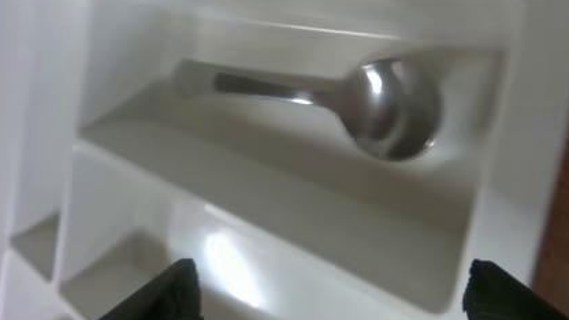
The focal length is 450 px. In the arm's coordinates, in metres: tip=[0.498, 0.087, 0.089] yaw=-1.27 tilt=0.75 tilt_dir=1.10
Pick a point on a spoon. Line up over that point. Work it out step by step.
Spoon: at (385, 100)
Spot straight below the gripper: (467, 223)
Offset right in the picture ≈ -0.032 m
Offset up in the picture ≈ 0.050 m
Picture right, in the arm's axes = (cos(yaw), sin(yaw)) = (cos(-1.27), sin(-1.27)) = (0.296, -0.955)
Picture up, in the arm's axes = (-sin(yaw), cos(yaw)) = (0.955, 0.296)
Move = offset right × picture right + offset up × picture up = -0.032 × (0.296, -0.955) + 0.050 × (0.955, 0.296) = (0.038, 0.045) m
Target = tip + move = (0.498, 0.087) + (0.038, 0.045) = (0.536, 0.132) m
Length of the move = √(0.038² + 0.045²) = 0.059 m
Lined up already (within 0.02 m)? 0.059 ≥ 0.02, so no
